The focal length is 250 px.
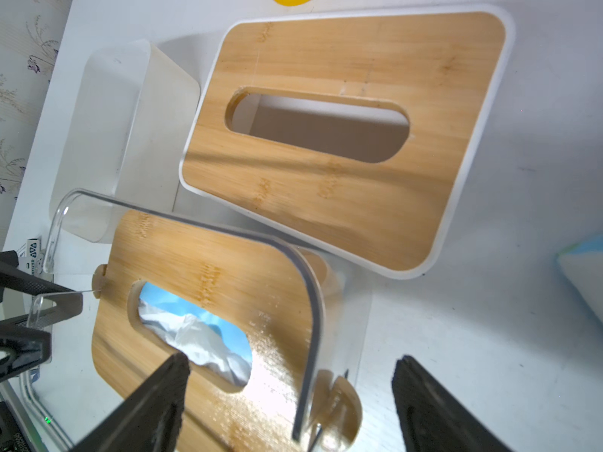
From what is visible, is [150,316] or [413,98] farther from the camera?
[150,316]

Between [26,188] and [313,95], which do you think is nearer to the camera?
[313,95]

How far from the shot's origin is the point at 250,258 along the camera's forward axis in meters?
0.125

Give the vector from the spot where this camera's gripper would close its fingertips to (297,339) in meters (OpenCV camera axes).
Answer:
(0.004, -0.005, 0.013)

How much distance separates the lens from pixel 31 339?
0.132 metres

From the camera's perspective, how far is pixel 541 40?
154 mm

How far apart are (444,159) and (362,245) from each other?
4.9 cm

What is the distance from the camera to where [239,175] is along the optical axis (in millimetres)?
159

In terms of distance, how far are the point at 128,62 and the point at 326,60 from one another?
270 mm

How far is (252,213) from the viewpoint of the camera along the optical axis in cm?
15.0

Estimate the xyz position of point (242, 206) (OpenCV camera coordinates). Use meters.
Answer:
(-0.036, -0.011, 0.154)

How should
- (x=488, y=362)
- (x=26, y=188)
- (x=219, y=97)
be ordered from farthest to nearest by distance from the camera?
1. (x=26, y=188)
2. (x=219, y=97)
3. (x=488, y=362)

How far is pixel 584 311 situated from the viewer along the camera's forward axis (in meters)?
0.133

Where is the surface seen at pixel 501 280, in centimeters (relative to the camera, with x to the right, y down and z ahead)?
(10.9, 2.8, 14.7)

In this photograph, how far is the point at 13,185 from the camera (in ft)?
1.524

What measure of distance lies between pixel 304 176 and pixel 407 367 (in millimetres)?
94

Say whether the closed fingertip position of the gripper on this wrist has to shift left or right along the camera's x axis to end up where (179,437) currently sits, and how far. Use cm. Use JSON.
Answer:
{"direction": "left", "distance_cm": 5.7}

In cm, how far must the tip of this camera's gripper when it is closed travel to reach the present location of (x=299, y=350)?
1.3

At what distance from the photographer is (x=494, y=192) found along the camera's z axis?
0.502 feet

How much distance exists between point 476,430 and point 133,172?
0.863 ft

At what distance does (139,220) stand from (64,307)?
7.0 cm

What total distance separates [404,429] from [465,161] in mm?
100

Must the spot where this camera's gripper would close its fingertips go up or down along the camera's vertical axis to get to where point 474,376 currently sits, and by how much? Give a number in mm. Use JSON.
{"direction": "down", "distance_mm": 26}

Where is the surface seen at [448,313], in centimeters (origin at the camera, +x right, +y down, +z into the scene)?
(8.5, 4.7, 15.4)

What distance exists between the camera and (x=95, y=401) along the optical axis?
0.277 metres

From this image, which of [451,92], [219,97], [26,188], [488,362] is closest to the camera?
[451,92]

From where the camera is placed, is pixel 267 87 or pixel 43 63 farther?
pixel 43 63
